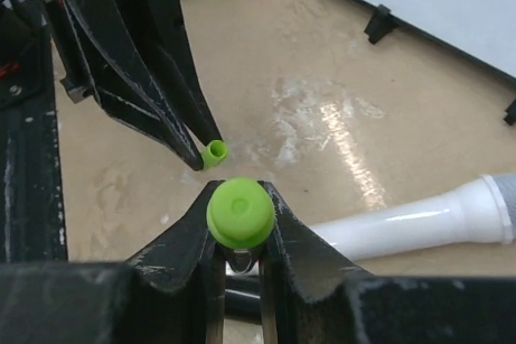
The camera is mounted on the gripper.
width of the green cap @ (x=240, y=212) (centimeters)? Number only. 1.4
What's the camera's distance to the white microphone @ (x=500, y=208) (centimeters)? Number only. 29.2
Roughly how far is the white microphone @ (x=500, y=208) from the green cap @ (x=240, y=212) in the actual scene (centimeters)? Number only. 26.7
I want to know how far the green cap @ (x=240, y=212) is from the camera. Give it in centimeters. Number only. 8.8
